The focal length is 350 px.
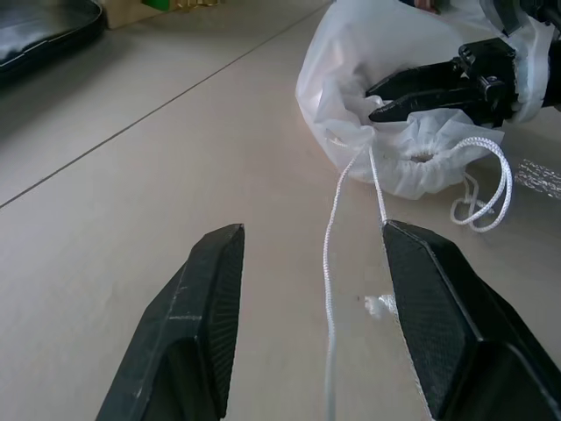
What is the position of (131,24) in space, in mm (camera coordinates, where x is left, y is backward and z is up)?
(163, -368, 204)

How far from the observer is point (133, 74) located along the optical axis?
301 millimetres

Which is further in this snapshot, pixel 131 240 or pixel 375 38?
pixel 375 38

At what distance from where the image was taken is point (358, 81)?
28.6 cm

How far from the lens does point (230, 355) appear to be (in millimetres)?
74

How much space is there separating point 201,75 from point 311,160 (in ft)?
0.48

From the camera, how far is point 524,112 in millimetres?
239

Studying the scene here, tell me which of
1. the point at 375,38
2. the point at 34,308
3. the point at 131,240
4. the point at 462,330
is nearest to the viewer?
the point at 462,330

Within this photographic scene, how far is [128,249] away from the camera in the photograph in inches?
7.28

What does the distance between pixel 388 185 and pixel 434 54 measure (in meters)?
0.14

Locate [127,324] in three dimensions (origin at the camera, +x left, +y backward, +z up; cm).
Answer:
(7.1, -15.6, -5.1)

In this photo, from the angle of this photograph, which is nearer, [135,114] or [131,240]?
[131,240]

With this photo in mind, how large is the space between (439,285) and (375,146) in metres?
0.17

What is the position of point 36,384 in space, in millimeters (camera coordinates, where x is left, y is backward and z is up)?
(98, -135, -68)

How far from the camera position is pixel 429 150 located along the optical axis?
230 mm

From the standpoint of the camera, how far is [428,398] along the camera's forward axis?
0.07m

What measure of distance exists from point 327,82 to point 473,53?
0.338 ft

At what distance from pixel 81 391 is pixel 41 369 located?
0.02 m

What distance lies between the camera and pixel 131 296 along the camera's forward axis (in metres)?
0.17

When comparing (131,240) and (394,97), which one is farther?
(394,97)

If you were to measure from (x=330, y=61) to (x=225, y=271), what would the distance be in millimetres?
254

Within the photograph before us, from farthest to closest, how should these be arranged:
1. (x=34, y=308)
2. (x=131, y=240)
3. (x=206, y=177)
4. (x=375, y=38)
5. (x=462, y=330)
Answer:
(x=375, y=38) > (x=206, y=177) > (x=131, y=240) > (x=34, y=308) > (x=462, y=330)

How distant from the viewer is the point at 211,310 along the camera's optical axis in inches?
2.49
